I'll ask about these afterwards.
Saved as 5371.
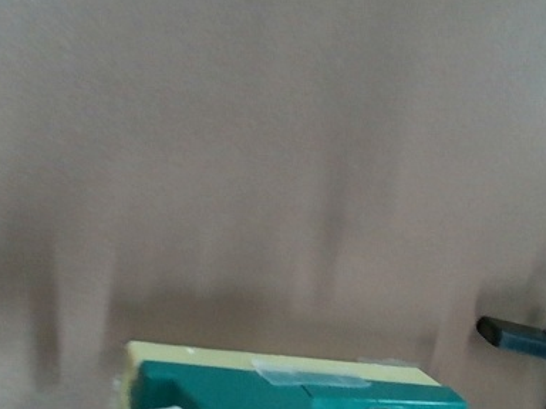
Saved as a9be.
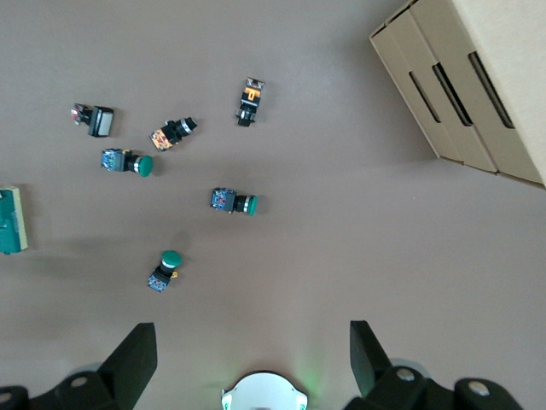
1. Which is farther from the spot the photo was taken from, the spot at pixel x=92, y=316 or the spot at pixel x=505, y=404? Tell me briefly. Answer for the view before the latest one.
The spot at pixel x=505, y=404, it's more distant.
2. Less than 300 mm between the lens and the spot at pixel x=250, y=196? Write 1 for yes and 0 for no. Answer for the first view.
1
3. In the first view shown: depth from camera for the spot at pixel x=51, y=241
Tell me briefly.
160 mm, roughly.
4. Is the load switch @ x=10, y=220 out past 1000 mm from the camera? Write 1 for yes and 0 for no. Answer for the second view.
0
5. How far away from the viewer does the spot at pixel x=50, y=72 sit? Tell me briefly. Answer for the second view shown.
Estimated at 553 mm.
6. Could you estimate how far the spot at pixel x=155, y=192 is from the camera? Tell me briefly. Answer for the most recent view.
Somewhere near 610 mm.
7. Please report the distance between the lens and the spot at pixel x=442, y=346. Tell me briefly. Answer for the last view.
Roughly 696 mm from the viewpoint.
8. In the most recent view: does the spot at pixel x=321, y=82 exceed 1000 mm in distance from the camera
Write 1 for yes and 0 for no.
0
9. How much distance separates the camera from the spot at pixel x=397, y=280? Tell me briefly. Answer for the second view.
The depth is 655 mm.
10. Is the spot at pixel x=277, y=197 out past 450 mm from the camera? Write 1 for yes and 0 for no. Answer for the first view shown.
0
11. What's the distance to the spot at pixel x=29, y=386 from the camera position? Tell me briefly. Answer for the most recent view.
The depth is 736 mm.
